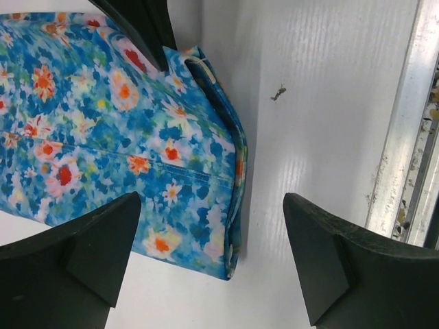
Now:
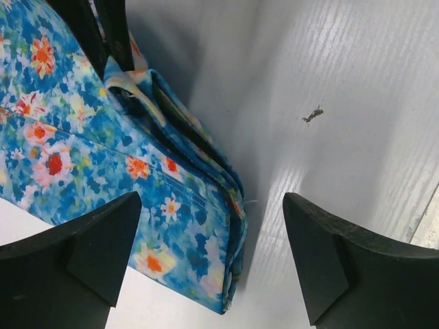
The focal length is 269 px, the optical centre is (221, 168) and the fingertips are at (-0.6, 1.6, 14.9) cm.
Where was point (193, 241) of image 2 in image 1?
[194, 216]
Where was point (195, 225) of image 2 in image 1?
[196, 201]
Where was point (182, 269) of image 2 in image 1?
[186, 243]
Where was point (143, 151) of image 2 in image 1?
[141, 148]
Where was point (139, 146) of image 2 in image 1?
[138, 145]
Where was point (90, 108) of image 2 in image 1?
[90, 120]
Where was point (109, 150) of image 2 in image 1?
[111, 154]
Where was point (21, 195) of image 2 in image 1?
[37, 208]
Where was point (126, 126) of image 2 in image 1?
[124, 130]
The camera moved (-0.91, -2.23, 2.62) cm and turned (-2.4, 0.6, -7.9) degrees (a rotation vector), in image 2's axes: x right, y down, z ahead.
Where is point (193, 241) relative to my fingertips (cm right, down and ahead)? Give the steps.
In image 1: (194, 216)
Lens distortion: small
With the camera's turn undone = (194, 216) rotated by (2.4, -0.6, 7.9) degrees = (186, 200)
Parallax in y = 200 - 241 = -41 px
Pixels from centre = 200 - 168 = 32 px
Depth = (focal length × move down - pixels from centre × move ahead) / parallax = (269 × (-2.23) - 32 × 2.62) / (-41) = (-599.87 - 83.84) / (-41) = -683.71 / (-41) = 16.7 cm
Right of the camera = (x - centre x) × depth / focal length = (193 - 221) × 16.7 / 269 = -1.7 cm
Down from the camera = (y - centre y) × depth / focal length = (241 - 168) × 16.7 / 269 = 4.5 cm
From the fingertips = (right, down, depth) - fingertips = (-1.7, 4.5, 16.7) - (-0.6, 1.6, 14.9) = (-1.1, 2.9, 1.8) cm
Between the fingers? no
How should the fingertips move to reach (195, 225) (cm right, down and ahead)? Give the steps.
In image 1: (196, 201)
Lens distortion: small
With the camera's turn undone = (196, 201) rotated by (2.4, -0.6, 7.9) degrees = (190, 186)
Parallax in y = 186 - 225 = -39 px
Pixels from centre = 186 - 168 = 18 px
Depth = (focal length × move down - pixels from centre × move ahead) / parallax = (269 × (-2.23) - 18 × 2.62) / (-39) = (-599.87 - 47.16) / (-39) = -647.03 / (-39) = 16.6 cm
Right of the camera = (x - centre x) × depth / focal length = (195 - 221) × 16.6 / 269 = -1.6 cm
Down from the camera = (y - centre y) × depth / focal length = (225 - 168) × 16.6 / 269 = 3.5 cm
From the fingertips = (right, down, depth) - fingertips = (-1.6, 3.5, 16.6) - (-0.6, 1.6, 14.9) = (-1.0, 1.9, 1.7) cm
Between the fingers? no
